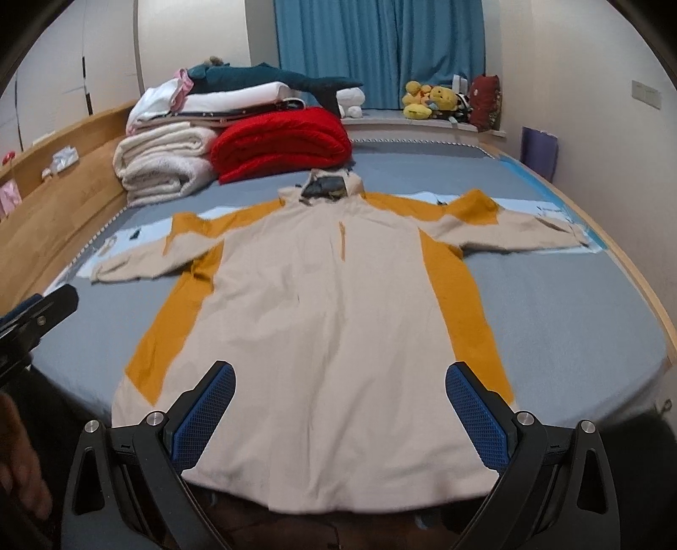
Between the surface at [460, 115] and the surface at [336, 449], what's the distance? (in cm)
about 170.8 cm
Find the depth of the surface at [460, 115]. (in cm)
about 120.4 cm
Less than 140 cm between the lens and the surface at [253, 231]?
yes
